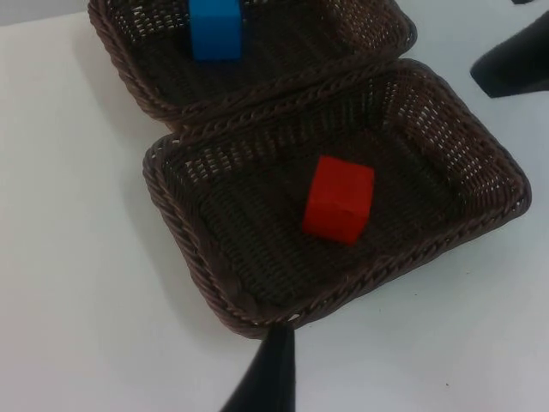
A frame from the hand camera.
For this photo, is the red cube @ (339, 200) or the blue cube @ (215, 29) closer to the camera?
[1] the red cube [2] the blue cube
[1] the red cube
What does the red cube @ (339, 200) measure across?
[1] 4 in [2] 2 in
[2] 2 in
